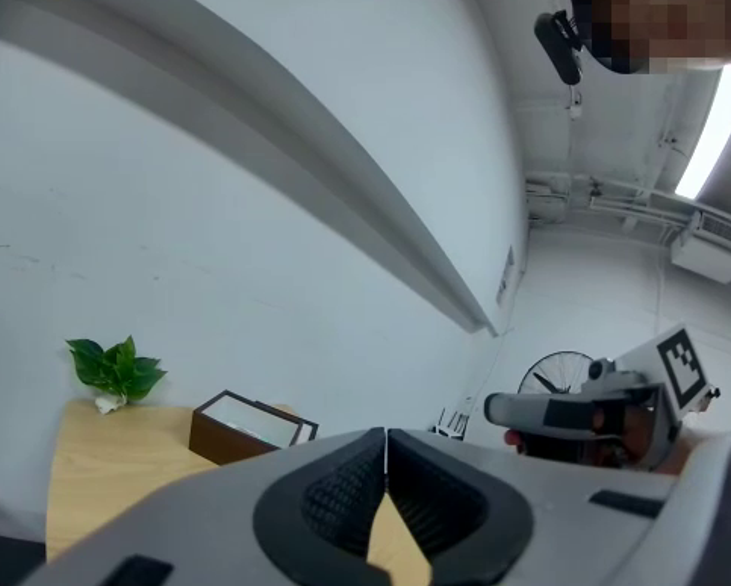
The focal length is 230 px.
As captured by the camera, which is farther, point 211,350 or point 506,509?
point 211,350

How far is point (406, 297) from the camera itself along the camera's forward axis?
1.089 metres

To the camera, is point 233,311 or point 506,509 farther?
point 233,311

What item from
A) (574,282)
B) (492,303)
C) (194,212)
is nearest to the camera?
(194,212)

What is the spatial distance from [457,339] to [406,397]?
74.1cm

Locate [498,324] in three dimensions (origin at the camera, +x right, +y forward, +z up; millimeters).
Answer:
(1448, 2226, -329)

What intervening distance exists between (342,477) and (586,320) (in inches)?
127.09

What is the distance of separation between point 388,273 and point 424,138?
52.4 cm

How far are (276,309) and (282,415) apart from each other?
0.287 metres

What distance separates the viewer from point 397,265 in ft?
3.238

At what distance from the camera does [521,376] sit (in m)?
2.171

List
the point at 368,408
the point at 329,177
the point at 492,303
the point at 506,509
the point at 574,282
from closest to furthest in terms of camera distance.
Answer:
the point at 506,509
the point at 329,177
the point at 368,408
the point at 492,303
the point at 574,282

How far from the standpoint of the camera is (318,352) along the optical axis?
0.767 m

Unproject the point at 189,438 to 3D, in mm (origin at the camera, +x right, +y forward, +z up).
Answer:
(-357, 344, -276)

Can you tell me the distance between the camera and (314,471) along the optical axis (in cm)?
6.1

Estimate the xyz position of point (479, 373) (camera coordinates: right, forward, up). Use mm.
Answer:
(1318, 2359, -925)

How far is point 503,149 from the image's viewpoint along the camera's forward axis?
4.451ft

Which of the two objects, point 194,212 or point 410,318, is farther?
point 410,318

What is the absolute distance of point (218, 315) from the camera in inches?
20.42

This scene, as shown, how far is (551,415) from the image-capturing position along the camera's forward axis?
114mm

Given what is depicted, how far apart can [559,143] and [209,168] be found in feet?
8.471

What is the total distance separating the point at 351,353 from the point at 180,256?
25.95 inches

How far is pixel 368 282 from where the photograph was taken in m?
0.880
